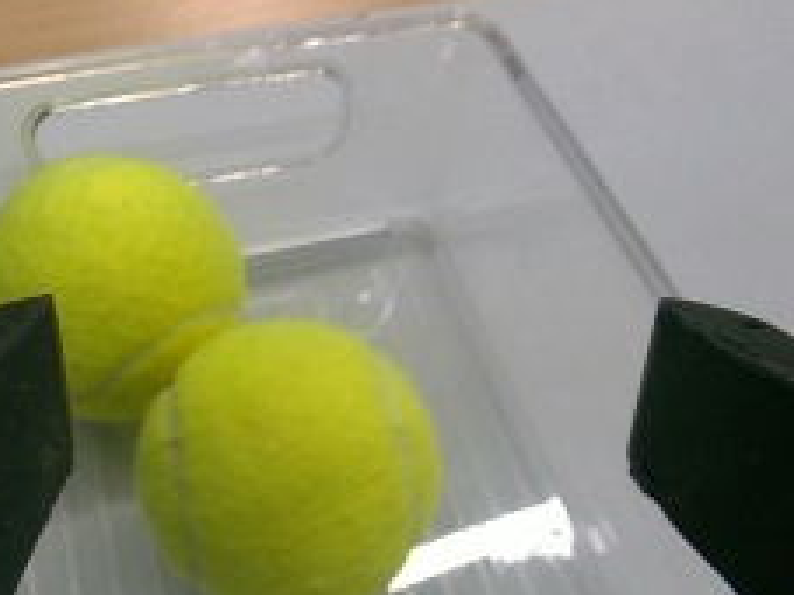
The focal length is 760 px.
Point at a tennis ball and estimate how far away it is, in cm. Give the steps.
Position in the image: (285, 467)
Opposite edges: (199, 583), (382, 354)
Size in pixels = √((382 - 199)² + (583 - 354)²) = 293 px
Real size ≈ 6.0 cm
Depth = focal length × real size / size in pixels = 760 × 6.0 / 293 = 15.6 cm
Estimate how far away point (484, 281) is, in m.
0.25
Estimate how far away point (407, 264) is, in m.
0.25
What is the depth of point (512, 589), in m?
0.20
